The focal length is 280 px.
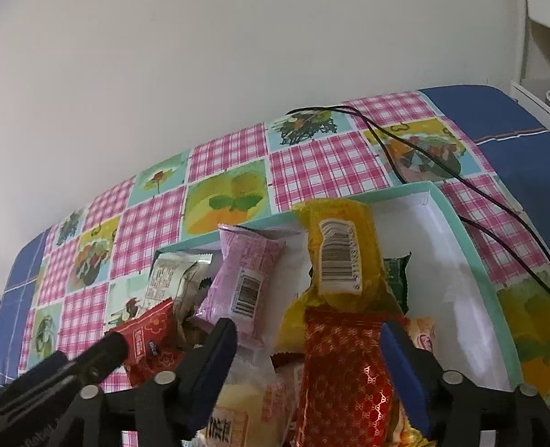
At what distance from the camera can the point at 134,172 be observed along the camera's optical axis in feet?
1.534

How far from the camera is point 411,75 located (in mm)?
379

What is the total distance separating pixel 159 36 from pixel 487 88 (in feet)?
1.837

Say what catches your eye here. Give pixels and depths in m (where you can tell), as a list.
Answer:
- black cable (473, 183)
- yellow packet (341, 256): 0.155 m
- white box (454, 256): 0.198 m
- clear-wrapped bun (237, 423)
- pale printed packet (170, 278): 0.230 m
- red-and-gold foil packet (341, 401): 0.128 m

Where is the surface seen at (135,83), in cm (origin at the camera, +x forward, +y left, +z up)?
(36.9, 23.1, 22.9)

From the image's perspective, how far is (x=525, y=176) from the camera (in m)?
0.224

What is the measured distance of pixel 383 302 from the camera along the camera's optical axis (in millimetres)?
149

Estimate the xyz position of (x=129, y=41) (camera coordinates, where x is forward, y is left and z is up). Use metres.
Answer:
(0.320, 0.233, 0.286)

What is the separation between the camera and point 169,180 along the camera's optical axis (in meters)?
0.403

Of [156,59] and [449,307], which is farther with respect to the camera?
[156,59]

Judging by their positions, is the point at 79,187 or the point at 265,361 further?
the point at 79,187

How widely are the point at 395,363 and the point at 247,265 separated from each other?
0.504 ft

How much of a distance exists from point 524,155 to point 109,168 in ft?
2.189

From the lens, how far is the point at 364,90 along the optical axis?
39.9cm

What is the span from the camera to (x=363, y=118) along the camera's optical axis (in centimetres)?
34.7

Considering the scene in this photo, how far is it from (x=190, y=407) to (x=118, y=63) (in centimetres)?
47.8

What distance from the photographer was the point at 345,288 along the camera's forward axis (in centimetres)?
14.8

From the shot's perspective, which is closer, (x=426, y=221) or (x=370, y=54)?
(x=426, y=221)
